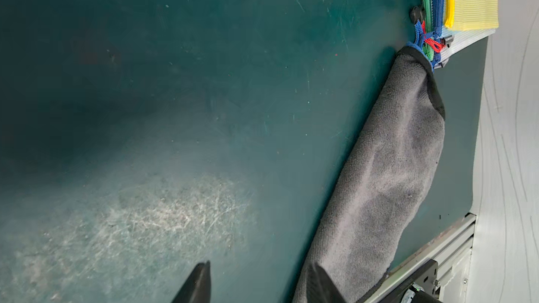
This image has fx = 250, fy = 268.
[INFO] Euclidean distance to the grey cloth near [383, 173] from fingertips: 23.3 centimeters
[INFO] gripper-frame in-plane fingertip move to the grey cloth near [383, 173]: right 13.7 centimeters and down 7.1 centimeters
